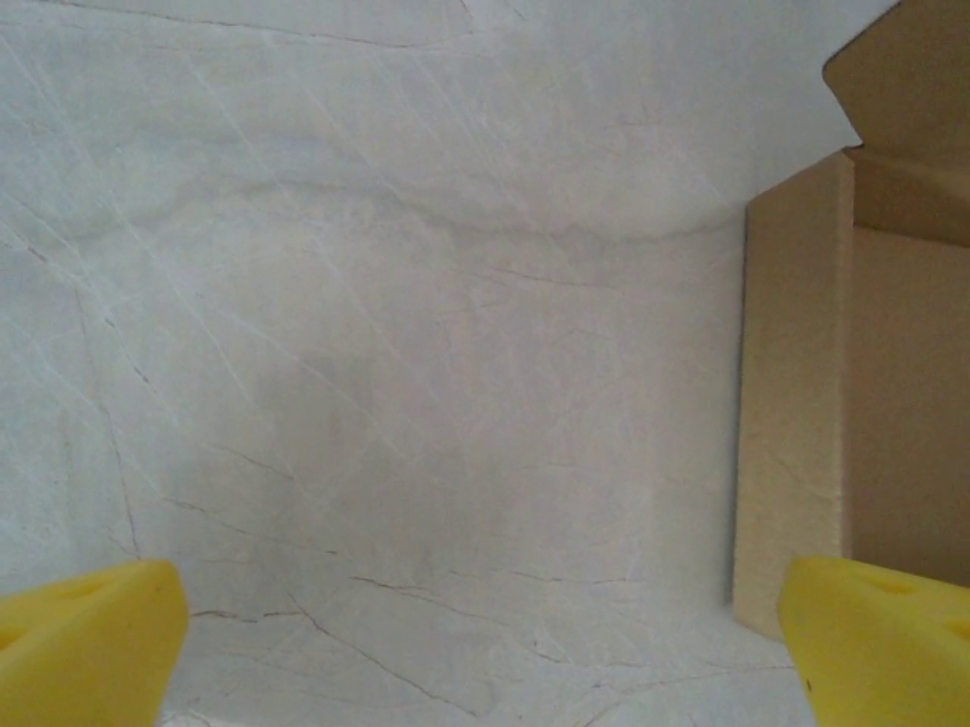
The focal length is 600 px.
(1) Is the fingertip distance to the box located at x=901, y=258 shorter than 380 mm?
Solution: yes
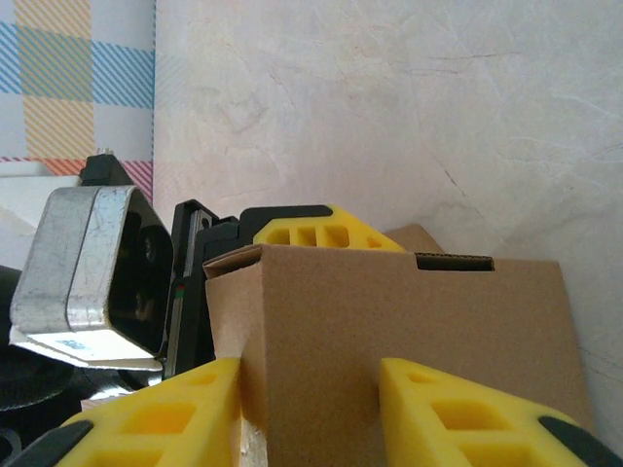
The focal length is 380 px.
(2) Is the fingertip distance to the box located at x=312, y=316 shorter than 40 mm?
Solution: yes
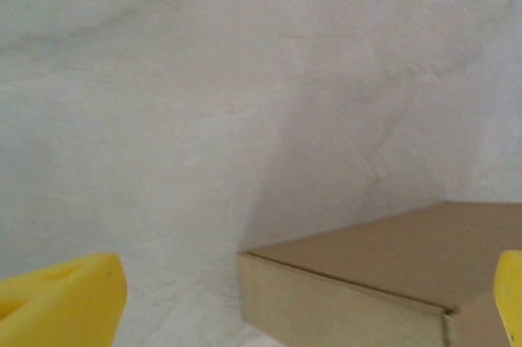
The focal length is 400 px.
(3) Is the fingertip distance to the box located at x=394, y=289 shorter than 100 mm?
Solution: yes
